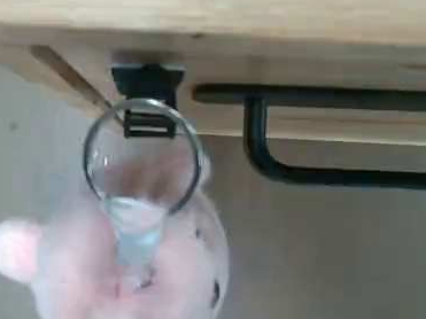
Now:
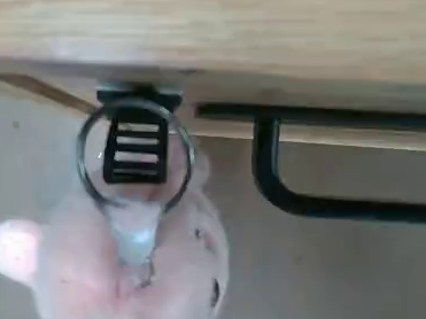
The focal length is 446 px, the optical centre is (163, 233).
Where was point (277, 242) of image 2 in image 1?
[268, 238]
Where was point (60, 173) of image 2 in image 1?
[58, 173]
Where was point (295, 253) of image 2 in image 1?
[286, 248]
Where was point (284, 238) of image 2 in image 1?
[275, 233]
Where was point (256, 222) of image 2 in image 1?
[248, 218]
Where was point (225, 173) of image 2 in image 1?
[217, 172]
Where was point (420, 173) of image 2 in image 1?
[404, 170]
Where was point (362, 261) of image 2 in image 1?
[350, 254]
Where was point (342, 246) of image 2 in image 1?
[331, 240]
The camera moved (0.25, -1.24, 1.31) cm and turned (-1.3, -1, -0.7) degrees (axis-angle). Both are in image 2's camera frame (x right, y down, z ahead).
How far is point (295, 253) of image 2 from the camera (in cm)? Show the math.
In image 1: (286, 248)
Lens distortion: small
With the camera's turn undone = (286, 248) rotated by (1.3, 1, 0.7) degrees = (294, 239)
Disparity in y = 239 − 253 = -14 px
Pixels from centre = 239 − 233 = 6 px
Depth = (focal length × move down − pixels from centre × move ahead) / disparity = (446 × (-1.24) − 6 × 1.31) / (-14) = (-553.04 − 7.86) / (-14) = -560.9 / (-14) = 40.1 cm
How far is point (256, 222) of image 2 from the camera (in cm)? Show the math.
In image 1: (248, 218)
Lens distortion: small
With the camera's turn undone = (248, 218) rotated by (1.3, 1, 0.7) degrees = (256, 209)
Disparity in y = 209 − 222 = -13 px
Pixels from centre = 209 − 233 = -24 px
Depth = (focal length × move down − pixels from centre × move ahead) / disparity = (446 × (-1.24) − (-24) × 1.31) / (-13) = (-553.04 − (-31.44)) / (-13) = -521.6 / (-13) = 40.1 cm
